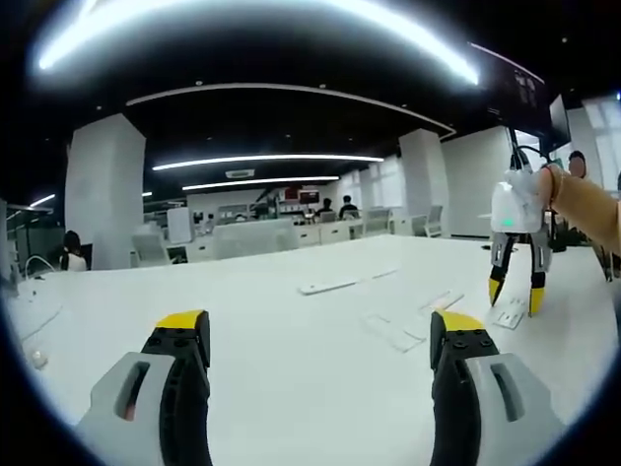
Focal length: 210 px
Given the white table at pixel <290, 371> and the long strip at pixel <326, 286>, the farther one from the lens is the long strip.
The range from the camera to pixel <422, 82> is 2.07 metres.
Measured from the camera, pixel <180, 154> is 3.73 metres away.
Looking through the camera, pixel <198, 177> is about 4.82 metres away.
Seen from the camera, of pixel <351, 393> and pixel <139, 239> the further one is pixel <139, 239>.
